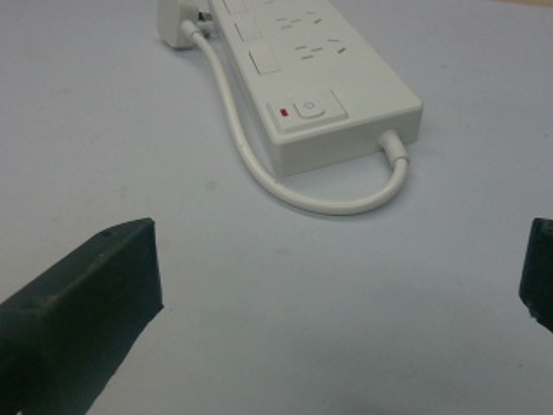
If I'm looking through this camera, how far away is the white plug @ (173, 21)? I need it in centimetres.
29.2 cm
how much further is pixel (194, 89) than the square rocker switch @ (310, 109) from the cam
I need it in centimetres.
7.0 cm
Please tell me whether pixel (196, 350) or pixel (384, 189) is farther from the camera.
pixel (384, 189)
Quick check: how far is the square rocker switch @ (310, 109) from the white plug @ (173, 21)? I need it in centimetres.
16.2 cm
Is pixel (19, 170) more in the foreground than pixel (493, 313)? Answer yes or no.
no
